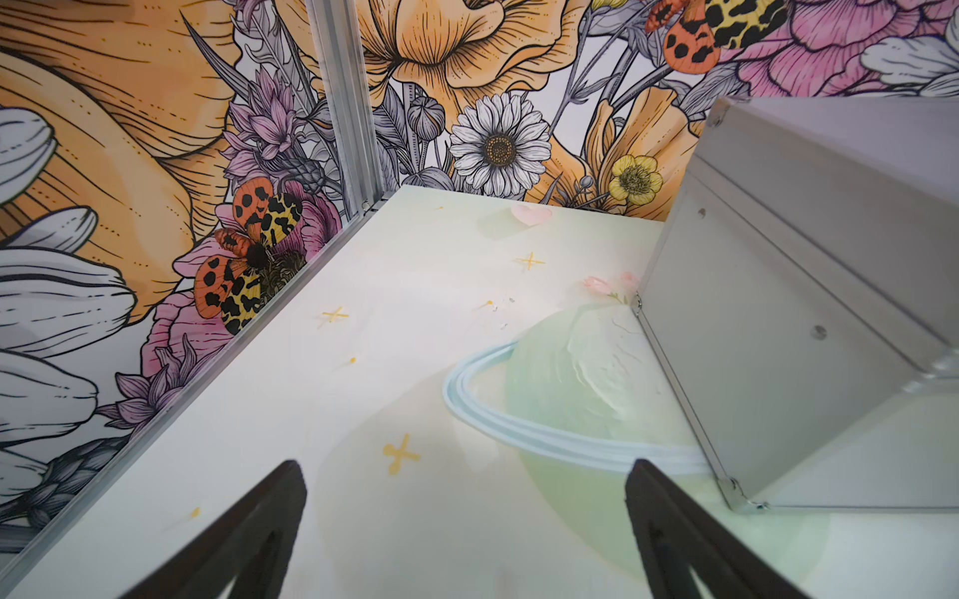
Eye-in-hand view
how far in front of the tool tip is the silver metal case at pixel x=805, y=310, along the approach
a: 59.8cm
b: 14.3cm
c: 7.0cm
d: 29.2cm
c
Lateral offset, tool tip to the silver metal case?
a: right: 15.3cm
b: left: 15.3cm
a
